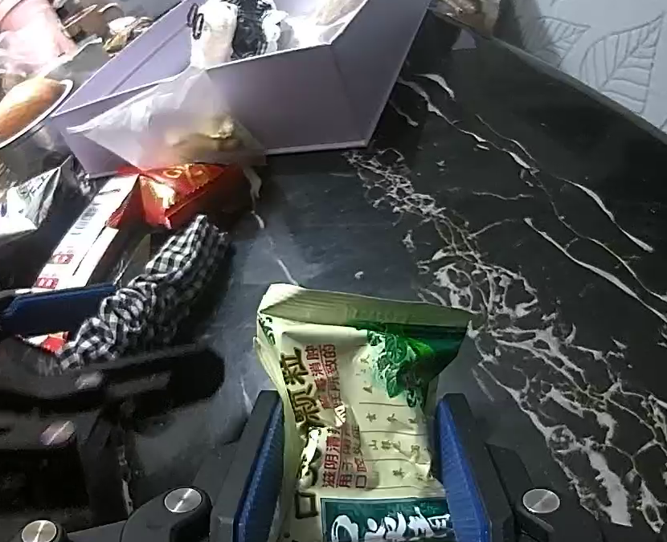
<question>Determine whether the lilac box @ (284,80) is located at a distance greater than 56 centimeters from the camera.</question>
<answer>No</answer>
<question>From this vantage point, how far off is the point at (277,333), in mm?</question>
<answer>That's 115 millimeters.</answer>
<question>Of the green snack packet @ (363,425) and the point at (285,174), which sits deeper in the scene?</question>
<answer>The point at (285,174) is the more distant one.</answer>
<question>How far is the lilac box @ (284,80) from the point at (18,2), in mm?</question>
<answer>About 523 millimeters apart.</answer>
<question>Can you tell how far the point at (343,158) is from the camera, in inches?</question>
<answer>Its depth is about 9.6 inches.</answer>
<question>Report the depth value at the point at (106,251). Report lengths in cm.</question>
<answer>It's roughly 24.4 centimeters from the lens.</answer>
